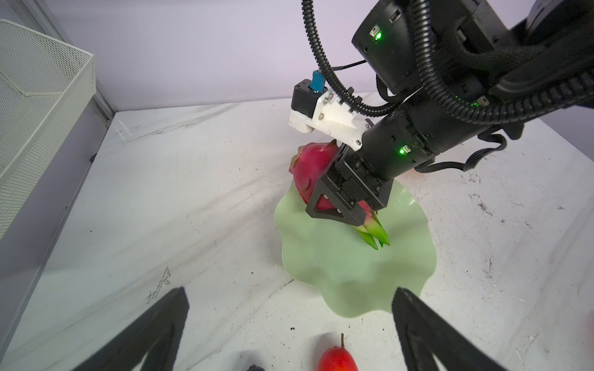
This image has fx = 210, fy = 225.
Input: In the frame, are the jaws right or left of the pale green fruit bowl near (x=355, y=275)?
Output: Left
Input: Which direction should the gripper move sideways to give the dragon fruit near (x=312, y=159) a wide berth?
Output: Left
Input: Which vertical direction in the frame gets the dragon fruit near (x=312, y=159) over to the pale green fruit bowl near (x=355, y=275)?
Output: Down
